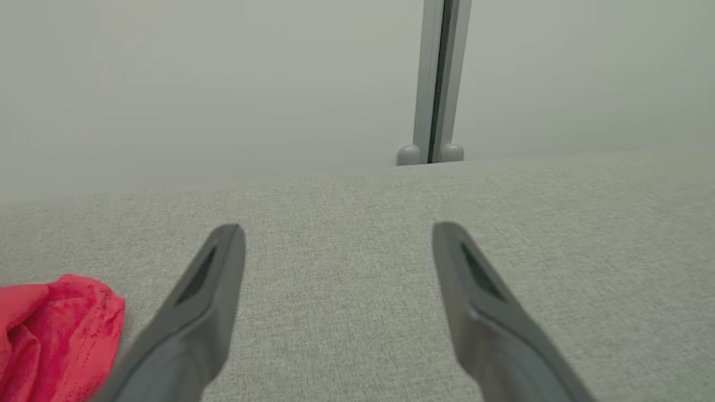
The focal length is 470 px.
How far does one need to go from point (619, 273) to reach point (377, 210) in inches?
6.73

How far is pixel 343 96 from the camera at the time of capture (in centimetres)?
73.3

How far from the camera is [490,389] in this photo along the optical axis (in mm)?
75

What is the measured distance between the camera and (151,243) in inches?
13.18

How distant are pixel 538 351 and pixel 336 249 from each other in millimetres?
257

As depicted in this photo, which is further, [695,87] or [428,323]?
[695,87]

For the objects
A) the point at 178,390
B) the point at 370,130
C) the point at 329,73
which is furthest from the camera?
the point at 370,130

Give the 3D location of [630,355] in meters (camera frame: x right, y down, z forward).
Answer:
(0.140, 0.079, 0.242)

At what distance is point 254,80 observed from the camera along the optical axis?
27.41 inches

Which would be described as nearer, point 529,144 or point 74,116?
point 74,116

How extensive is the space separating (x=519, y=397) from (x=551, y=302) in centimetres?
22.9

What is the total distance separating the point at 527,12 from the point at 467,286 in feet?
2.40

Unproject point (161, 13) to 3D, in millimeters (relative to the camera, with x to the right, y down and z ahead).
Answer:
(-263, -253, 627)

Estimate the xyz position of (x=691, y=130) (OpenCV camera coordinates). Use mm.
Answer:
(616, -130, 872)

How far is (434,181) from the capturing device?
0.42 meters

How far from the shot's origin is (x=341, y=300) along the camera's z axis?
27.7 centimetres

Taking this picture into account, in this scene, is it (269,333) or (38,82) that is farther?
(38,82)

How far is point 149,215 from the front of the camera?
37.6 cm

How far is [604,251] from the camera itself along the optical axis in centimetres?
31.7

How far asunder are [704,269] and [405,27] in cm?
51.7

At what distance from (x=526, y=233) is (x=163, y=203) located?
290 millimetres

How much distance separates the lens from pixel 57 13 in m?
0.60

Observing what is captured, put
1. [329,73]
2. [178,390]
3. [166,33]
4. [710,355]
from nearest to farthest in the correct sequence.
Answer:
[178,390] → [710,355] → [166,33] → [329,73]
